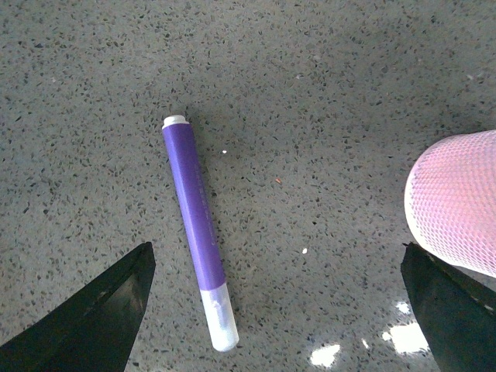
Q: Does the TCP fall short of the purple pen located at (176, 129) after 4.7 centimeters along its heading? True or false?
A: True
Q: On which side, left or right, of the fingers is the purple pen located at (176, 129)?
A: Looks like left.
